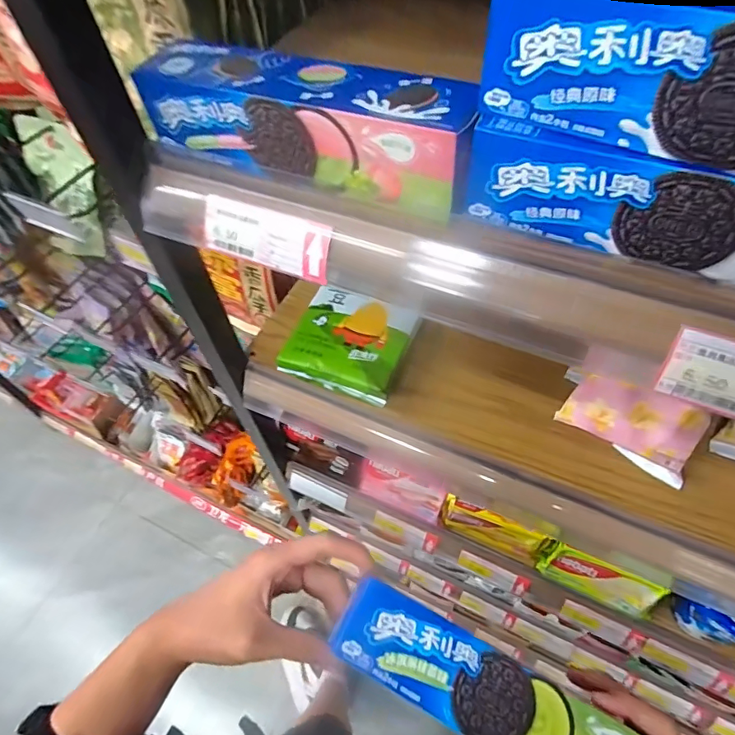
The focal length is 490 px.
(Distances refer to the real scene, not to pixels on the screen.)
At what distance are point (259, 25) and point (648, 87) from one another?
34.4cm

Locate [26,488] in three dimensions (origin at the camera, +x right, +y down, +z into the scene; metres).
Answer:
(-1.195, 0.425, 1.703)

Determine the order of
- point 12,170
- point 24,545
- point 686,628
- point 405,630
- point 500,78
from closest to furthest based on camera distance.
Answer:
point 500,78
point 405,630
point 686,628
point 12,170
point 24,545

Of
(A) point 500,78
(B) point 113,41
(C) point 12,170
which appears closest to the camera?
(A) point 500,78

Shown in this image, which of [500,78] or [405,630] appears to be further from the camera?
[405,630]

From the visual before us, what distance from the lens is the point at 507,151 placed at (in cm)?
23.8

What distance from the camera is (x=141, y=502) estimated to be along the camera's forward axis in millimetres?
1681

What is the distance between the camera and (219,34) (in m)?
0.38

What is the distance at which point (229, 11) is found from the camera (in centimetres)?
38.0

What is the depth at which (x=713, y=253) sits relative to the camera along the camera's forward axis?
0.23 m

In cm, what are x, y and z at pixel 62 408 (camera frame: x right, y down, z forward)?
(-102.7, 13.9, 163.9)

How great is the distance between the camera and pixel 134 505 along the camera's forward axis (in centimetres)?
168.0

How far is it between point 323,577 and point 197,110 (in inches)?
13.14

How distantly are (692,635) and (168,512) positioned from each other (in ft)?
5.09

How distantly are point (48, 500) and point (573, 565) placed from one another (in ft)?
5.82

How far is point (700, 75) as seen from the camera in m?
0.18

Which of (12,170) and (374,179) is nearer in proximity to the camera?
(374,179)

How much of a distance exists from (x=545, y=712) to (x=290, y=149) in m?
0.38

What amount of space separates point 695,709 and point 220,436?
1.17m

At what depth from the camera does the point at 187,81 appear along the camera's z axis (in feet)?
0.92

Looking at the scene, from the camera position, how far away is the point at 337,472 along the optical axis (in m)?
0.70

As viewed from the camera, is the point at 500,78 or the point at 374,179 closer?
the point at 500,78

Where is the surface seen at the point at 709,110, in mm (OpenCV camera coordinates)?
(130, -98, 189)
